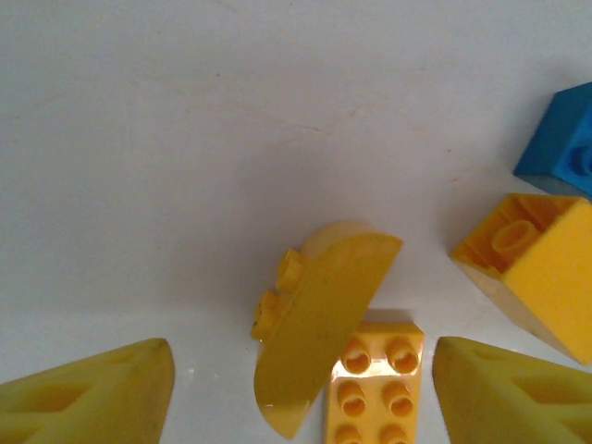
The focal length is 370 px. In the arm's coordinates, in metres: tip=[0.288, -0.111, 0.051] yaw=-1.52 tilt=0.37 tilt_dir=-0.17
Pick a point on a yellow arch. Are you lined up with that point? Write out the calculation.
Yellow arch: at (319, 324)
Spot straight below the gripper: (301, 351)
Gap right in the picture: about 0.005 m
Gap up in the picture: about 0.008 m
Picture right, in the arm's axes = (cos(yaw), sin(yaw)) = (cos(-1.52), sin(-1.52)) = (0.051, -0.999)
Picture up, in the arm's axes = (-sin(yaw), cos(yaw)) = (0.999, 0.051)
Move = gap right * picture right + gap up * picture up = 0.005 * (0.051, -0.999) + 0.008 * (0.999, 0.051) = (0.008, -0.005) m
Goal = tip + move = (0.288, -0.111) + (0.008, -0.005) = (0.296, -0.116) m
Distance to move = sqrt(0.008^2 + (-0.005)^2) = 0.009 m
Lined up (within 0.02 m)? 0.009 < 0.02, so yes
